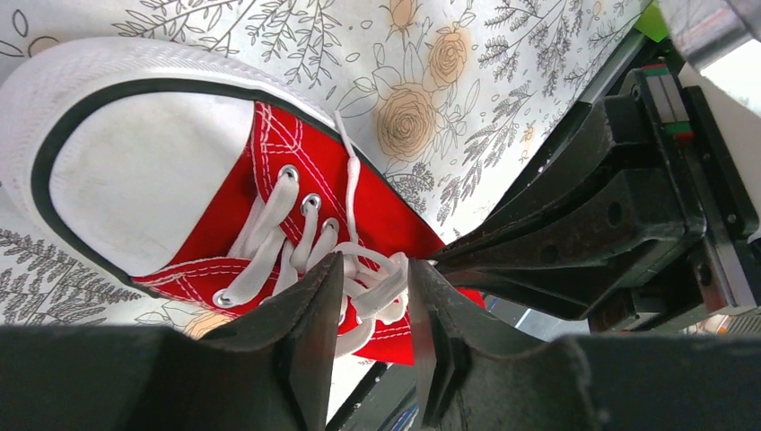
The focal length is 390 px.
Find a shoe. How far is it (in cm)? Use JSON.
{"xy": [194, 179], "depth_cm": 11.4}
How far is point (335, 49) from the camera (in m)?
0.169
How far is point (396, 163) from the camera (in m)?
0.213
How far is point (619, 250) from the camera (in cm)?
11.3
